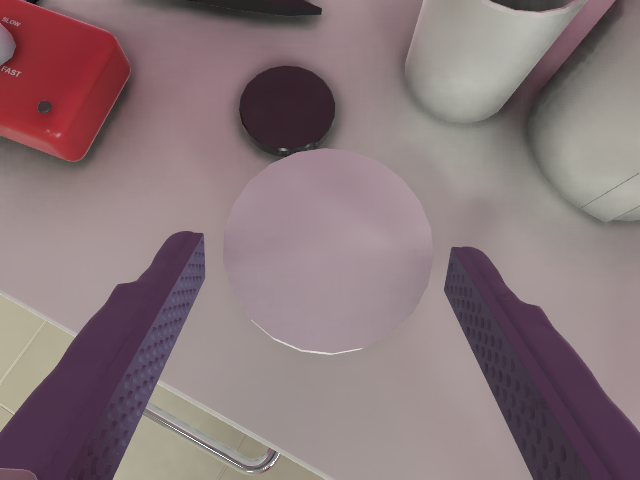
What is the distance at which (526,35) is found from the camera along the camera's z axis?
221 millimetres

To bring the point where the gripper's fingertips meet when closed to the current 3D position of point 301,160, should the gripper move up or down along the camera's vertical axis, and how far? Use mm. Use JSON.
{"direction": "up", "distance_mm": 38}

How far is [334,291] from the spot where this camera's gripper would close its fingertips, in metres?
0.015

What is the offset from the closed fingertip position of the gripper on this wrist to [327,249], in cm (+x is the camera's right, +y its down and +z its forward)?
(0.0, -0.4, 1.4)

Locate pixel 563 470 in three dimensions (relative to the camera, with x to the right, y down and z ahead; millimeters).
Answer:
(43, 41, 89)

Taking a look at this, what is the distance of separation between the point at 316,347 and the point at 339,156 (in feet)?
0.237

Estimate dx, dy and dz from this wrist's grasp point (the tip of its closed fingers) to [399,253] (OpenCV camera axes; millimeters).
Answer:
(27, -2, 15)

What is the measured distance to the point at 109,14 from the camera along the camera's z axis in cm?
31.3

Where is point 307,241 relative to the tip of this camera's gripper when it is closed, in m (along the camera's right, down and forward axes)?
(-0.007, -0.007, 0.015)

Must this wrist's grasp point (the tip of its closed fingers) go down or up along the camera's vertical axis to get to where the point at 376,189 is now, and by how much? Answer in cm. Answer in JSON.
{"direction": "up", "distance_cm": 2.6}

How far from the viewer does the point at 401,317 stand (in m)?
0.177

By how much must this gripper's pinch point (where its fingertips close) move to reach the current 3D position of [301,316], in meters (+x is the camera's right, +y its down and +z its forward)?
(-0.009, 0.019, 0.007)

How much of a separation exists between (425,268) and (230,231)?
2.84 inches

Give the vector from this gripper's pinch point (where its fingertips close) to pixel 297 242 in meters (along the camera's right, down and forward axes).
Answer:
(-0.010, -0.006, 0.014)

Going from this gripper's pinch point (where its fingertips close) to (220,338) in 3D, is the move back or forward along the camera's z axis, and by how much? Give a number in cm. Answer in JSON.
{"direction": "forward", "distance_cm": 9.6}

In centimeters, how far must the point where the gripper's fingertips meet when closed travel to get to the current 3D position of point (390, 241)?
2.9

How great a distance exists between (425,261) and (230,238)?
0.071 metres

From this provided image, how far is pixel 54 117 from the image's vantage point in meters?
0.250

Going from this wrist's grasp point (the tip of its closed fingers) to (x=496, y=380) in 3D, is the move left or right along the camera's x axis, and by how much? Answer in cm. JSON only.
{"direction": "right", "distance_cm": 4.0}

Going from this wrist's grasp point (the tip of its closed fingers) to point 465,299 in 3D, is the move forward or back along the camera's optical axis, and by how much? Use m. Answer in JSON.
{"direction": "back", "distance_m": 0.020}
